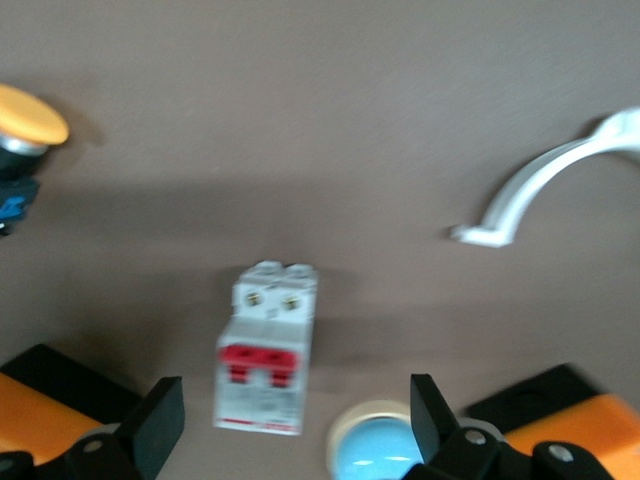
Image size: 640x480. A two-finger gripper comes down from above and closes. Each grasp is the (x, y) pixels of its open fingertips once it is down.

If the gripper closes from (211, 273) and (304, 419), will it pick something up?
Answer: Yes

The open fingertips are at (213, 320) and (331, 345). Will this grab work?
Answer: Yes

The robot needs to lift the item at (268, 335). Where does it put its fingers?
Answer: [[213, 337], [330, 350]]

